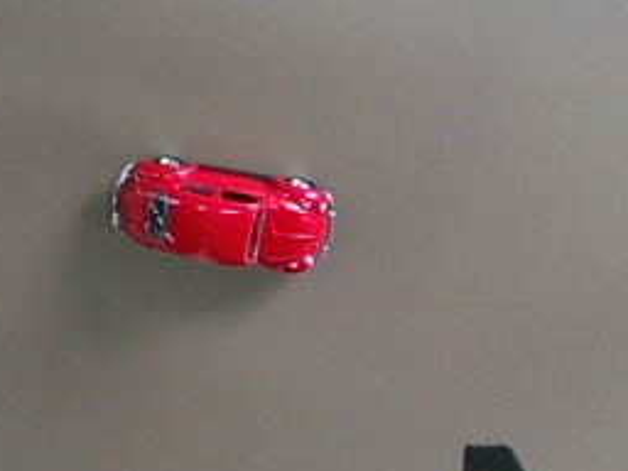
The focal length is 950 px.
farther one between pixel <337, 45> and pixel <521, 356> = Pixel <521, 356>
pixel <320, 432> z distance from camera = 55.2 cm
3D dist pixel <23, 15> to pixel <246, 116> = 12.3 cm
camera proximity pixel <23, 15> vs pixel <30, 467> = Pixel <23, 15>
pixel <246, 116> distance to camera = 48.3 cm
